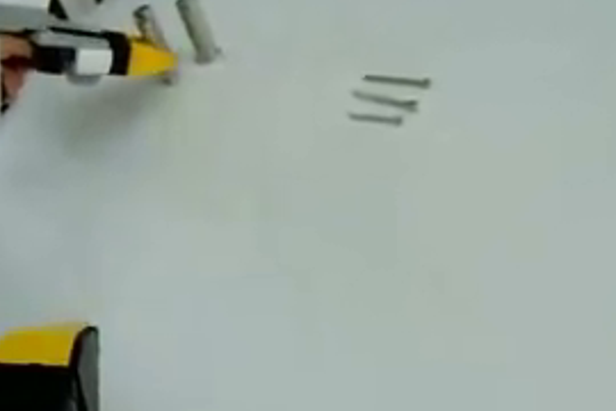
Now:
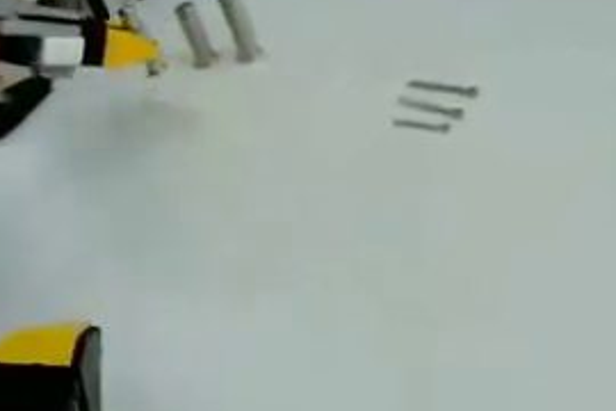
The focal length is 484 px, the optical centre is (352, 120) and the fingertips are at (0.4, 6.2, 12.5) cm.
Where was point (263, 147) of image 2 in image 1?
[227, 146]
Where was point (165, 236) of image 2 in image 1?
[138, 237]
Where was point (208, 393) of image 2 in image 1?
[192, 393]
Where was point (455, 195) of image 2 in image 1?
[414, 186]
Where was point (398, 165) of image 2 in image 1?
[361, 162]
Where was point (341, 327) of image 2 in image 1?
[313, 320]
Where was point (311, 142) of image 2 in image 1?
[273, 140]
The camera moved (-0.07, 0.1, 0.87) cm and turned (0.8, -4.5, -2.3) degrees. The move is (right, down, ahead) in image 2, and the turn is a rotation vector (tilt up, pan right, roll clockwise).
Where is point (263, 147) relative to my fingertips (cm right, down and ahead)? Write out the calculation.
Same point in image 1: (227, 146)
Lens distortion: small
Corrected for the turn = (227, 146) rotated by (-0.8, 4.5, 2.3) degrees = (266, 148)
Disparity in x = 266 − 263 = 3 px, too small to triangulate
Depth by eye ≈ 33.3 cm
Right of the camera = (x − centre x) × depth / focal length = (263 − 352) × 33.3 / 484 = -6.1 cm
Down from the camera = (y − centre y) × depth / focal length = (147 − 120) × 33.3 / 484 = 1.9 cm
Offset = (right, down, depth) − fingertips = (-6.1, 1.9, 33.3) − (0.4, 6.2, 12.5) = (-6.5, -4.3, 20.8) cm
Would the fingertips close on that exact spot? no
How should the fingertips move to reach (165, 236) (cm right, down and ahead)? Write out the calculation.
Same point in image 1: (138, 237)
Lens distortion: too large to triangulate
Depth by eye ≈ 28.5 cm
Right of the camera ≈ -11.9 cm
Down from the camera ≈ 7.4 cm
Offset = (right, down, depth) − fingertips = (-11.9, 7.4, 28.5) − (0.4, 6.2, 12.5) = (-12.3, 1.2, 16.0) cm
Would the fingertips close on that exact spot? no
